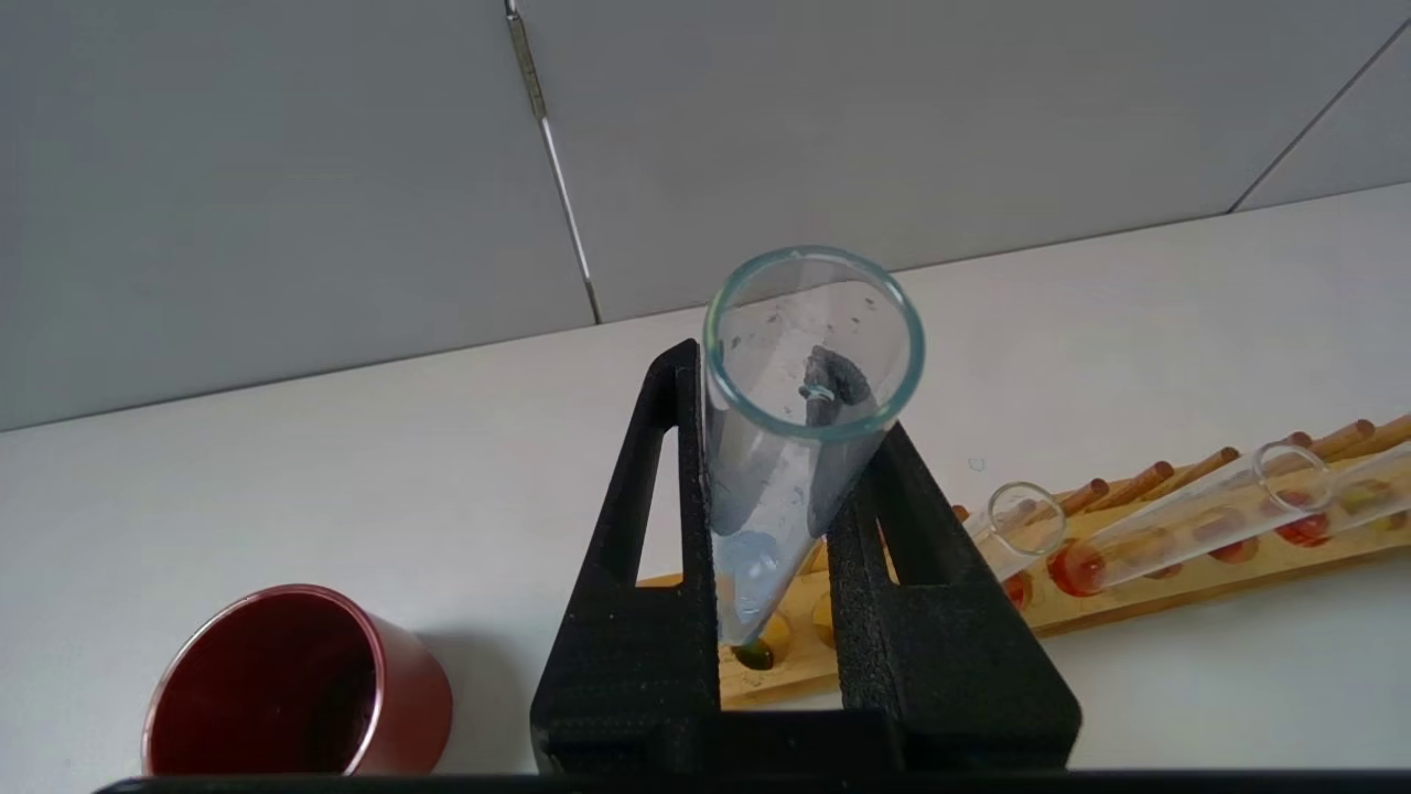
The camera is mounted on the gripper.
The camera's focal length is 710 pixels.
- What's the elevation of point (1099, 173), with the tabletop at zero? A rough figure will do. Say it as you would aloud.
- Six centimetres.
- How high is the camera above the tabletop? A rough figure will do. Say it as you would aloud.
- Thirty-five centimetres.
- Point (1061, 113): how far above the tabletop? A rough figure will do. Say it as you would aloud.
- Eleven centimetres.
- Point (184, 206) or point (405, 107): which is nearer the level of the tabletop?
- Point (184, 206).
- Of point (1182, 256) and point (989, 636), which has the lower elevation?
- Point (1182, 256).
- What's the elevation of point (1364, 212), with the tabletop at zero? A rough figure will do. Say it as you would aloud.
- Zero centimetres.
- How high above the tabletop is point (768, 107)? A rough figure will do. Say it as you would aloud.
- Fourteen centimetres.
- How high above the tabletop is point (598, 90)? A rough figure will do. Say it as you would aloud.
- Sixteen centimetres.
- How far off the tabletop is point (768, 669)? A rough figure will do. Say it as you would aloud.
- Nine centimetres.
